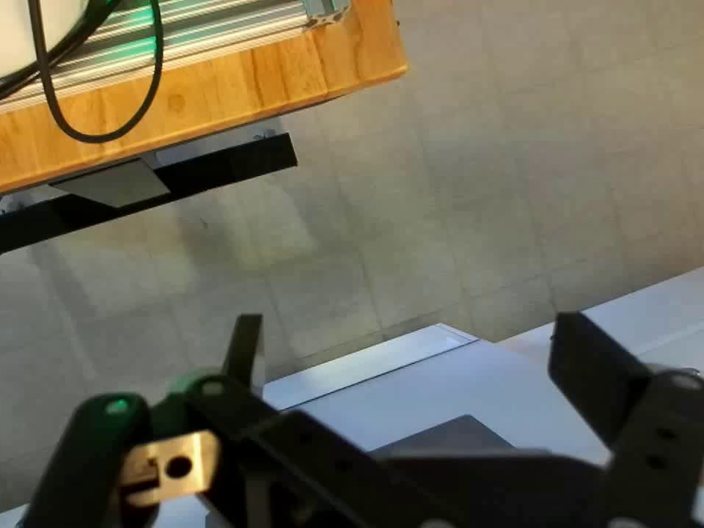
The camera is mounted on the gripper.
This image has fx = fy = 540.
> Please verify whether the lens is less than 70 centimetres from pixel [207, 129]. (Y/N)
Y
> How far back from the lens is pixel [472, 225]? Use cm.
133.4 centimetres
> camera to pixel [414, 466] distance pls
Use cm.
9.3 centimetres
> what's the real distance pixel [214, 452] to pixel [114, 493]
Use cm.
2.7 centimetres
